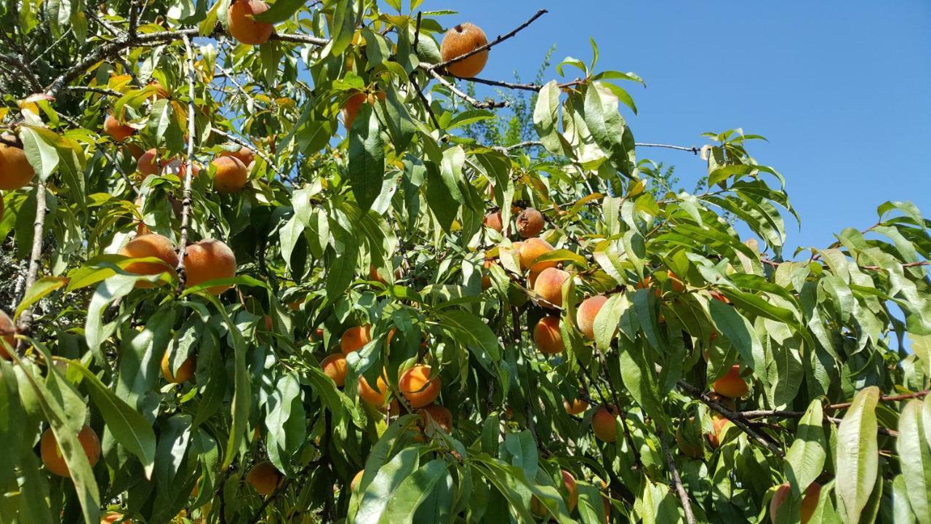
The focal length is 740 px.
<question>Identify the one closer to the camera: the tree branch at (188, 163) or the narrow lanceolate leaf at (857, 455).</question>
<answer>narrow lanceolate leaf</answer>
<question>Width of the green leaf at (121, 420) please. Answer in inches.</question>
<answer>1.1</answer>
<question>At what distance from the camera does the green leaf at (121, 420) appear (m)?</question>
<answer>0.619</answer>
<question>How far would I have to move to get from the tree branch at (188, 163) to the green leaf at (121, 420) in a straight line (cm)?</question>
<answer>37.2</answer>
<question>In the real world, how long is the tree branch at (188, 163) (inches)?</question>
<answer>11.6</answer>
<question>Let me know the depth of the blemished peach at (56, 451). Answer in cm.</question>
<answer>67.7</answer>
